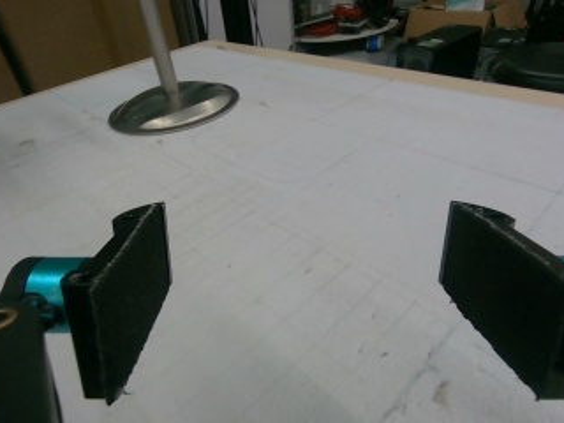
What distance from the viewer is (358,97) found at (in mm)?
400

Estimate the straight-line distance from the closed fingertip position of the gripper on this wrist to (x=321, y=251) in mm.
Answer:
110

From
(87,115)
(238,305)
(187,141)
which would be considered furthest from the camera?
(87,115)

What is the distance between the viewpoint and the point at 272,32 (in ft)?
8.413

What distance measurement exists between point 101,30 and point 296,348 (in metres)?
1.951

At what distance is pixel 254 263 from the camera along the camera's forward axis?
21.6cm

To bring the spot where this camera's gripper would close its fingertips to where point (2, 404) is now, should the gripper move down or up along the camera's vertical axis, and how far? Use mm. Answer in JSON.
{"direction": "down", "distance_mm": 16}

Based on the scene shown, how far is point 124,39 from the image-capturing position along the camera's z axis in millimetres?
1781

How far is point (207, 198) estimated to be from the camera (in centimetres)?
27.5

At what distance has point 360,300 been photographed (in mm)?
189

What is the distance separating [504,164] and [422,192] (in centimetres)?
6.9

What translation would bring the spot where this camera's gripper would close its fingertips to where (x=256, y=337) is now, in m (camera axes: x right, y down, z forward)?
(-0.016, 0.052, 0.065)

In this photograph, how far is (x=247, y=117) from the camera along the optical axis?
0.387 m

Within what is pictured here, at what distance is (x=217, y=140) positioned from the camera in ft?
1.152

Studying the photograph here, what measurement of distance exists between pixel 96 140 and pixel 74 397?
11.23 inches

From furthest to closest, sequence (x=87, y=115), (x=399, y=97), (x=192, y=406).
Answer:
(x=87, y=115)
(x=399, y=97)
(x=192, y=406)

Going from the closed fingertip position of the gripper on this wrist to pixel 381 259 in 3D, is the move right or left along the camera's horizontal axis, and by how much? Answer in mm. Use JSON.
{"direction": "right", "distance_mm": 50}

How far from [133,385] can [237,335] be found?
49mm

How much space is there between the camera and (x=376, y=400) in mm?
150

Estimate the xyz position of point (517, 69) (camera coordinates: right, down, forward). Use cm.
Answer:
(61.2, -37.0, 101.5)

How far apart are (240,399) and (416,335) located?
0.266 feet

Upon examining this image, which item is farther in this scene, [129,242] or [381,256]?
[381,256]

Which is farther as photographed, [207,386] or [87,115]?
[87,115]

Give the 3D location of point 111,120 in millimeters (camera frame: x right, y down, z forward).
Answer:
(-187, -100, 413)

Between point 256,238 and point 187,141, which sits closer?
point 256,238

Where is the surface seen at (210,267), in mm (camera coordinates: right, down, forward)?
(-41, 32, 217)

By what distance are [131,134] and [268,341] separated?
28.7 centimetres
